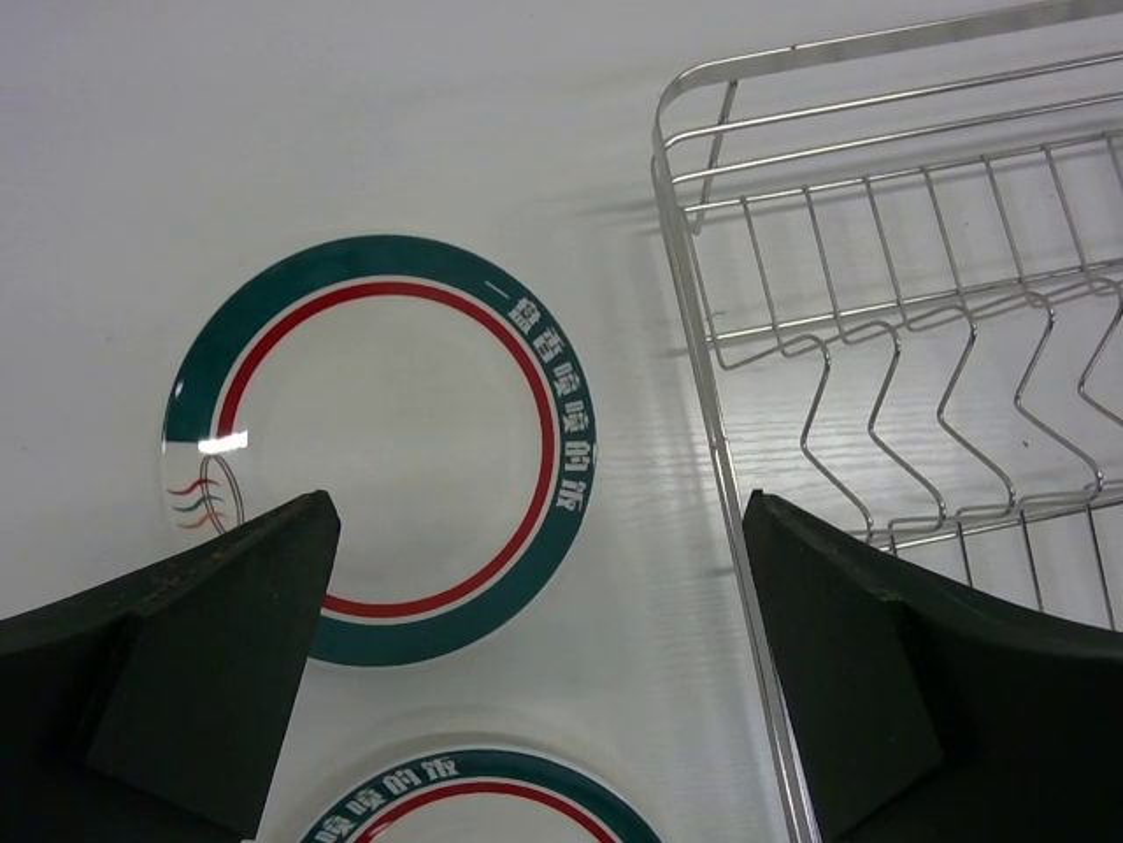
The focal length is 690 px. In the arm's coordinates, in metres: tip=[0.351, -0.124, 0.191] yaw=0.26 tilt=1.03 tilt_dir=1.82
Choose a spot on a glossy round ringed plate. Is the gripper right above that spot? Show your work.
Glossy round ringed plate: at (388, 373)
Where the gripper would land: (545, 522)
Error right in the picture ≈ -0.075 m
Error up in the picture ≈ 0.073 m
Picture right, in the arm's axes = (cos(yaw), sin(yaw)) = (cos(0.26), sin(0.26)) = (0.966, 0.257)
Picture up, in the arm's axes = (-sin(yaw), cos(yaw)) = (-0.257, 0.966)
Move = error right × picture right + error up × picture up = -0.075 × (0.966, 0.257) + 0.073 × (-0.257, 0.966) = (-0.091, 0.051) m
Target = tip + move = (0.351, -0.124) + (-0.091, 0.051) = (0.260, -0.073) m
Length of the move = √((-0.091)² + 0.051²) = 0.104 m
Lined up (within 0.02 m)? 0.104 ≥ 0.02, so no
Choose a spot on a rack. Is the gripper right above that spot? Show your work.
Rack: at (890, 227)
Where the gripper would land: (545, 522)
Error right in the picture ≈ 0.177 m
Error up in the picture ≈ 0.147 m
Picture right, in the arm's axes = (cos(yaw), sin(yaw)) = (cos(0.26), sin(0.26)) = (0.966, 0.257)
Picture up, in the arm's axes = (-sin(yaw), cos(yaw)) = (-0.257, 0.966)
Move = error right × picture right + error up × picture up = 0.177 × (0.966, 0.257) + 0.147 × (-0.257, 0.966) = (0.133, 0.187) m
Target = tip + move = (0.351, -0.124) + (0.133, 0.187) = (0.484, 0.063) m
Length of the move = √(0.133² + 0.187²) = 0.229 m
Lined up (within 0.02 m)? 0.229 ≥ 0.02, so no
